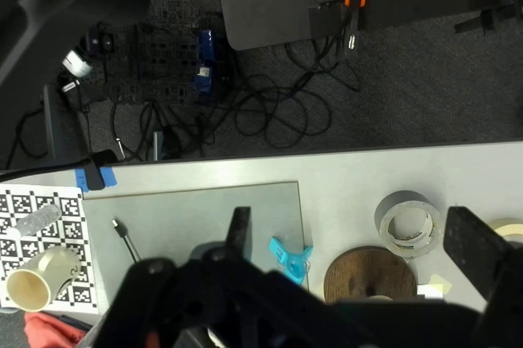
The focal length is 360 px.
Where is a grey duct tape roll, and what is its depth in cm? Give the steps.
Position in the image: (410, 246)
Edge pixels: (396, 192), (422, 254)
Apparent size = √((422 - 396)² + (254 - 192)²) = 67 px
True size ≈ 11.3 cm
Depth = focal length · true size / apparent size = 360 · 11.3 / 67 = 60.7 cm
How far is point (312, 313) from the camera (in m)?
0.08
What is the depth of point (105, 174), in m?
0.68
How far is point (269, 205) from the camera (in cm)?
65.9
